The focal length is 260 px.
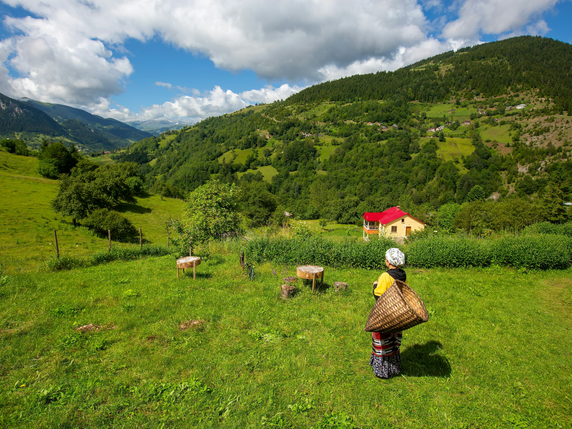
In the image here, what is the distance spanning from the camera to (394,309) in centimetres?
356

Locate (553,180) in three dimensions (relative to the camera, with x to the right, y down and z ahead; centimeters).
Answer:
(2702, -345, 2643)

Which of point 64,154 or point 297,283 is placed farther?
point 64,154

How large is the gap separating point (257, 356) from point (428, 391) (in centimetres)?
283

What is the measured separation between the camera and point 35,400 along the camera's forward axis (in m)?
3.52

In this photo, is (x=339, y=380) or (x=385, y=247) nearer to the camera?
(x=339, y=380)

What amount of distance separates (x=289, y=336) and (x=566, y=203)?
110ft

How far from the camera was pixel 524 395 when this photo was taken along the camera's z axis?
4.00 m

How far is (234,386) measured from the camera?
13.2 ft

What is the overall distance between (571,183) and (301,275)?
4428 cm

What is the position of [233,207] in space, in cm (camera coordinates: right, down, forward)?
(-377, -52, 1905)

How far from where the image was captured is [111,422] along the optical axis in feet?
10.8

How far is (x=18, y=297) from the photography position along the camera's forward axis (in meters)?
6.76

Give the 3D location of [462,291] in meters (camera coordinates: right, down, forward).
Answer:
(5.62, 2.46, 8.34)

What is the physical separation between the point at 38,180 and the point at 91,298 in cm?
4645

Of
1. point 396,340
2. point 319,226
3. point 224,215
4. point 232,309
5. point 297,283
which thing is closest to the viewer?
point 396,340

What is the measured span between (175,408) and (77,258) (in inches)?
415

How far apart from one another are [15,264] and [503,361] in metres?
16.7

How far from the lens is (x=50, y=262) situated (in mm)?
9903

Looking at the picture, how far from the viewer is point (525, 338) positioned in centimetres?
556

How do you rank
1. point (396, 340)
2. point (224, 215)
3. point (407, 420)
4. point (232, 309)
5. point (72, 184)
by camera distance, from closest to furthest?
point (407, 420) → point (396, 340) → point (232, 309) → point (224, 215) → point (72, 184)

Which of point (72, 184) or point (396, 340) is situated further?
point (72, 184)

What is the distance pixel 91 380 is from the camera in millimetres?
3953
